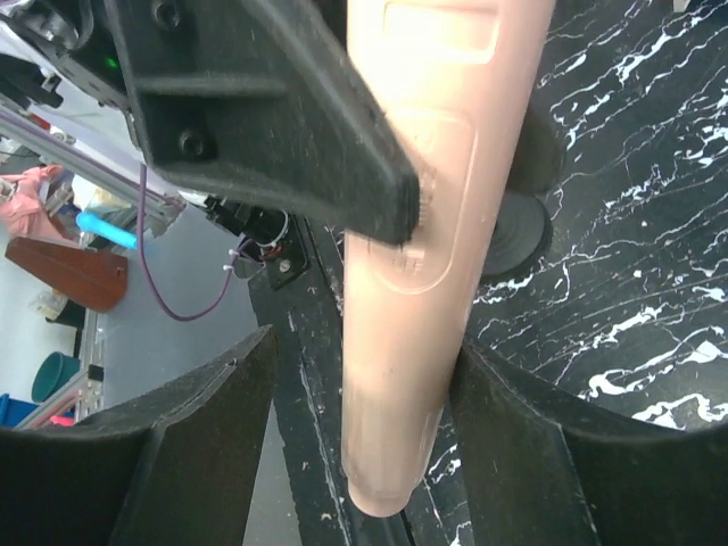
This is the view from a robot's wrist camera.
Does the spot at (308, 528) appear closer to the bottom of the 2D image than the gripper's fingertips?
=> Yes.
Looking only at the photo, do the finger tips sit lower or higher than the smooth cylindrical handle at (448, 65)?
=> The finger tips are lower in the photo.
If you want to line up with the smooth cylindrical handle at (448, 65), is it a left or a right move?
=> Right, judging by the image.
